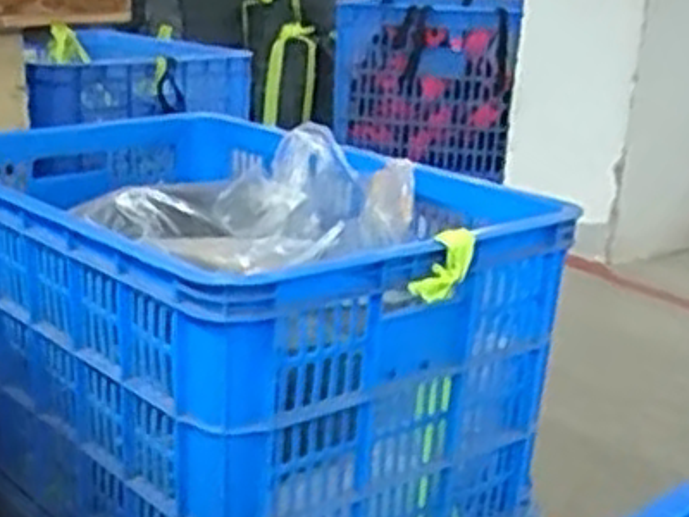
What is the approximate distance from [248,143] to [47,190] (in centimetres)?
24.6

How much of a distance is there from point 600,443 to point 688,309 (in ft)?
2.720

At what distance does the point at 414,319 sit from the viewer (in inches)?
33.42

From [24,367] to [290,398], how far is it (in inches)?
13.33

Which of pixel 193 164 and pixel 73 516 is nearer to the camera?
pixel 73 516

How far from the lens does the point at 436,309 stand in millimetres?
862

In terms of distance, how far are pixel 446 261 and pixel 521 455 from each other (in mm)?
254

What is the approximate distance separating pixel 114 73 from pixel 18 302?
810mm

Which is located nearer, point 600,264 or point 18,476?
point 18,476

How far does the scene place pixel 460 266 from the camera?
847 millimetres

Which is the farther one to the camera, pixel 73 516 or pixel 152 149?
pixel 152 149

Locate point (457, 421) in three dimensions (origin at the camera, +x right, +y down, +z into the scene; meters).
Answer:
(0.098, 0.142, 0.938)

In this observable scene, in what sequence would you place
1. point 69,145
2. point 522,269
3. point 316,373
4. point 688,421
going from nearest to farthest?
1. point 316,373
2. point 522,269
3. point 69,145
4. point 688,421

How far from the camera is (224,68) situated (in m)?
1.819

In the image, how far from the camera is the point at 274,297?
0.744 metres

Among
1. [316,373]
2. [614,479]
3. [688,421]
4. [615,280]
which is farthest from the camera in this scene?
[615,280]

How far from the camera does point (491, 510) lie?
3.262 feet

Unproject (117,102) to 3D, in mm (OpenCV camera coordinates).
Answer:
(-363, -249, 1711)

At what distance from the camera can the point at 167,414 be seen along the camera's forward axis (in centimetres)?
80.5

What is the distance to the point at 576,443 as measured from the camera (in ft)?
5.740

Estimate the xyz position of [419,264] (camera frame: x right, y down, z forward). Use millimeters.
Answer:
(56, 5, 825)

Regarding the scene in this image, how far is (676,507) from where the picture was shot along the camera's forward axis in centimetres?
81.8

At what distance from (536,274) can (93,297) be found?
1.229 ft
